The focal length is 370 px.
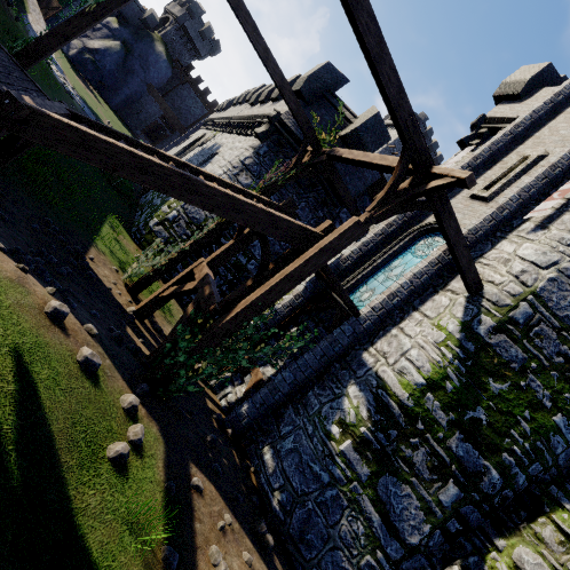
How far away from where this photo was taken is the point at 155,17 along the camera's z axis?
46915 millimetres

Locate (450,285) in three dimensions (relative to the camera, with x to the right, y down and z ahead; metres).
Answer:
(4.38, 0.00, 9.31)

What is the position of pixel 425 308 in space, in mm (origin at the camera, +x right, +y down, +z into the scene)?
(3668, 595, 9265)

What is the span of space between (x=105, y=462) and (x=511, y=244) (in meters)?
9.74

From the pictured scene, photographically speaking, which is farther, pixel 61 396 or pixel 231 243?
pixel 231 243

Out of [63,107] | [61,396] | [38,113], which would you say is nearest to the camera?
[61,396]

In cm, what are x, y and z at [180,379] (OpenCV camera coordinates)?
(-192, 174, 712)

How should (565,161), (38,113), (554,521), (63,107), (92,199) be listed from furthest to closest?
(92,199)
(565,161)
(63,107)
(554,521)
(38,113)

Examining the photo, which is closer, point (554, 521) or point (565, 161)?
point (554, 521)

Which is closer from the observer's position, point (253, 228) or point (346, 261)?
point (253, 228)

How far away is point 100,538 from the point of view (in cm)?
420

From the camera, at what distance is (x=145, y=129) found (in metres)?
50.0

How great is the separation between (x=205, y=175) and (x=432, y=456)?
28.4 feet

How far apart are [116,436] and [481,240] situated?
9322 millimetres

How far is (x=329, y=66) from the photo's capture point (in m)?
15.6

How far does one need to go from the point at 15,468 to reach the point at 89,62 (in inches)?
2035

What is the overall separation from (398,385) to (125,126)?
1850 inches

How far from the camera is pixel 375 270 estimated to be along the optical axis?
1184 centimetres

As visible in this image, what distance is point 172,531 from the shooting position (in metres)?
5.07

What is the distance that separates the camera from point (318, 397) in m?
9.24

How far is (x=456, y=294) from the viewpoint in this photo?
29.5ft

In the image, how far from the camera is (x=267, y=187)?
39.3ft

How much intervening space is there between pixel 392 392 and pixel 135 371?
5331mm
